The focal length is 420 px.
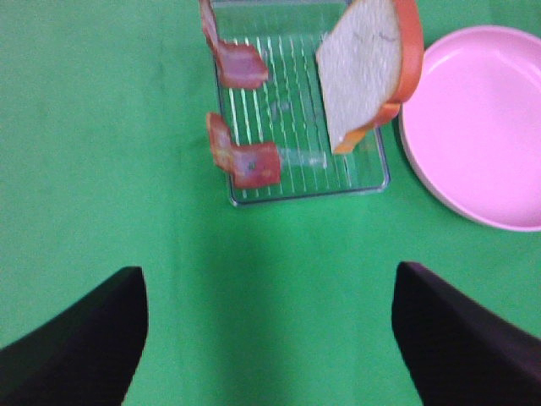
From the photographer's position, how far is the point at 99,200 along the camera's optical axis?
359 millimetres

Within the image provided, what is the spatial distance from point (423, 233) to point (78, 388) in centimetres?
36.4

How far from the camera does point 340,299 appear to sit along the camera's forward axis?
14.44 inches

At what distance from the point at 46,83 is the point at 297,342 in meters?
0.321

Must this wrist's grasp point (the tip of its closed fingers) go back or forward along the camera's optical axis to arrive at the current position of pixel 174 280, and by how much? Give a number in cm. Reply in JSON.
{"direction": "forward", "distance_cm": 22.9}

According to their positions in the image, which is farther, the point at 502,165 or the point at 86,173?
the point at 502,165

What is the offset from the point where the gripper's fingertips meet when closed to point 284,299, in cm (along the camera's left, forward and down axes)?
(-1.4, 23.9, 6.7)

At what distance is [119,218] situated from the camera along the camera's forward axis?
0.357 meters

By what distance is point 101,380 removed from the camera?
90 millimetres

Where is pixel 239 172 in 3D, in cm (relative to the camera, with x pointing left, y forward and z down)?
(2.6, 37.3, -1.0)

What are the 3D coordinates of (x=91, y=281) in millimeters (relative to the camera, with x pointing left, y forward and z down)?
(144, 341, 78)

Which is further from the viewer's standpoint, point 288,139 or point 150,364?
point 288,139

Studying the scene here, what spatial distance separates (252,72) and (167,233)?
17.7 centimetres

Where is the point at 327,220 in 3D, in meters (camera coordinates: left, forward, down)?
(-0.054, 0.384, 0.033)

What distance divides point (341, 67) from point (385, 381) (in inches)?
10.80

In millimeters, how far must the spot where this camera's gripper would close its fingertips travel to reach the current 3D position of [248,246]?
248

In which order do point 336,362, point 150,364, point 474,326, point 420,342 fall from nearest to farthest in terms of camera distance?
point 474,326
point 420,342
point 150,364
point 336,362

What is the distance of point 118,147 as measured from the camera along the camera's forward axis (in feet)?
1.230

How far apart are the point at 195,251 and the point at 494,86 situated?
351 millimetres

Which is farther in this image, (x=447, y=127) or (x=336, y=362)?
(x=447, y=127)

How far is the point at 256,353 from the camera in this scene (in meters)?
0.346

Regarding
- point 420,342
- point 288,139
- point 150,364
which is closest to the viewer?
point 420,342

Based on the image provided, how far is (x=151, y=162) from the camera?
375 mm

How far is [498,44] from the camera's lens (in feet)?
1.444

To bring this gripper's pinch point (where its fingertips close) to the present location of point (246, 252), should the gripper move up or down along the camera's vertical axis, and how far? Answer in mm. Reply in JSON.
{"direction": "down", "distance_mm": 28}

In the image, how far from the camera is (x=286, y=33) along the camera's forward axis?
0.433 metres

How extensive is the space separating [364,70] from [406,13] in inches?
2.24
